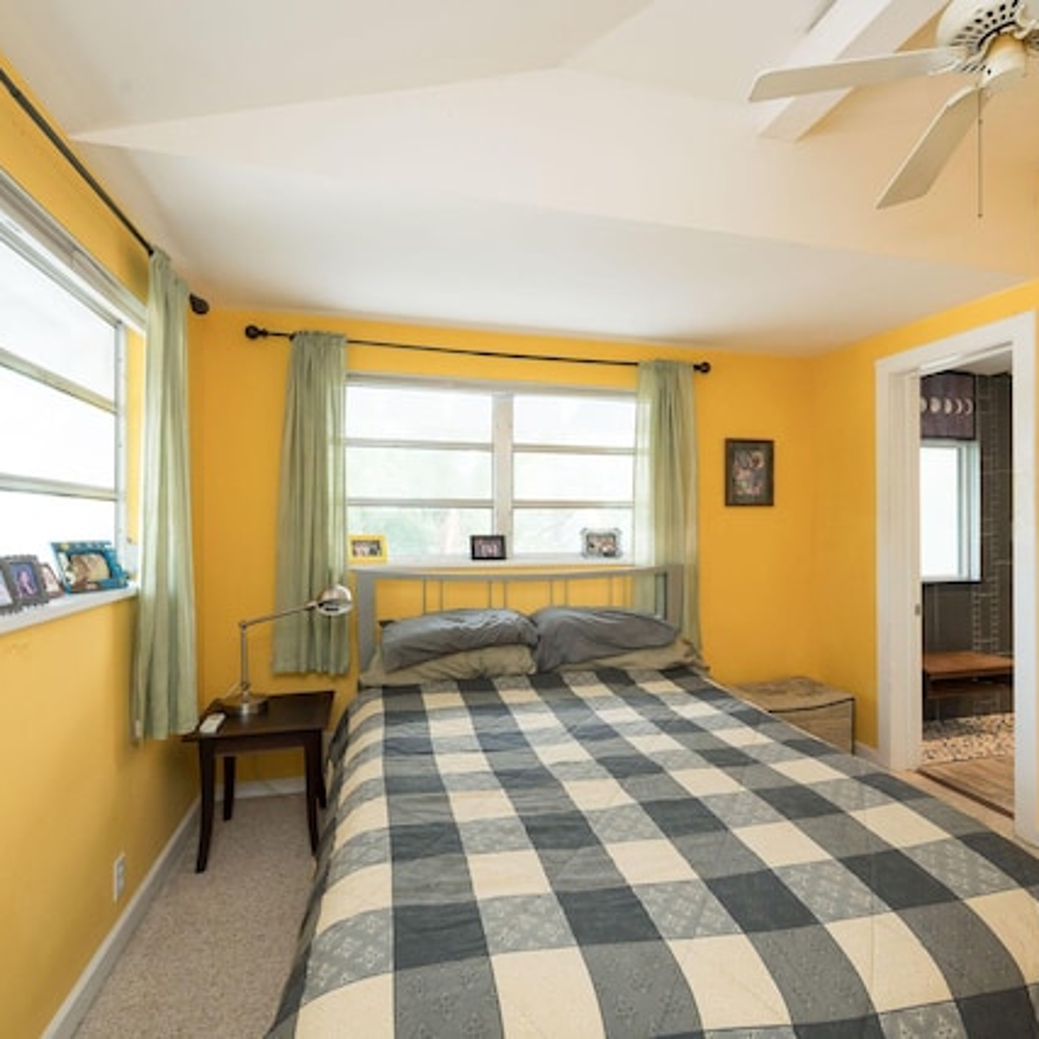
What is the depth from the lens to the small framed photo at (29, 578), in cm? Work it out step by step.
Edge pixels: (19, 555), (34, 605)
Real size across the line of sight ≈ 14.0 cm
Size in the image = √((34 − 19)² + (605 − 555)²) = 52 px
Focal length ≈ 610 px
Depth = focal length × real size / size in the image = 610 × 14.0 / 52 = 164.2 cm
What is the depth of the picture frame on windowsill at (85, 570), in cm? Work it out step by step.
Edge pixels: (57, 569), (124, 570)
Real size across the line of sight ≈ 22.2 cm
Size in the image = √((124 − 57)² + (570 − 569)²) = 67 px
Depth = focal length × real size / size in the image = 610 × 22.2 / 67 = 202.1 cm
